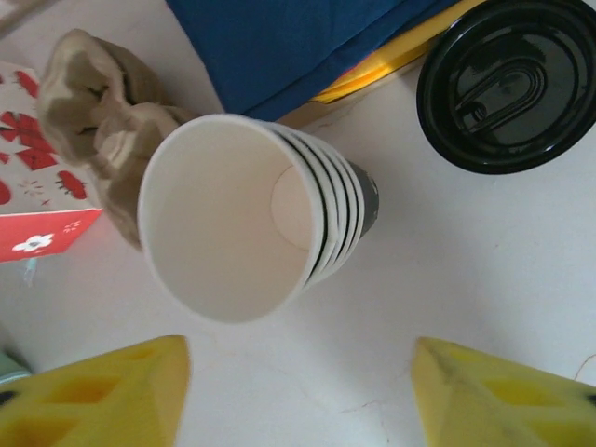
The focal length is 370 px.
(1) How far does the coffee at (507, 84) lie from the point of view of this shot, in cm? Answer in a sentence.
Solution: The distance from the camera to the coffee at (507, 84) is 20.1 centimeters.
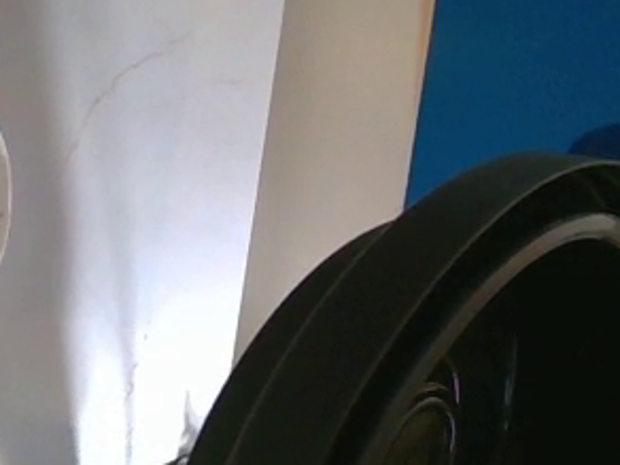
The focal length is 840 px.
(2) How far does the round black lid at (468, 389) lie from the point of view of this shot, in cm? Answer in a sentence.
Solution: The distance from the camera to the round black lid at (468, 389) is 16.0 centimeters.
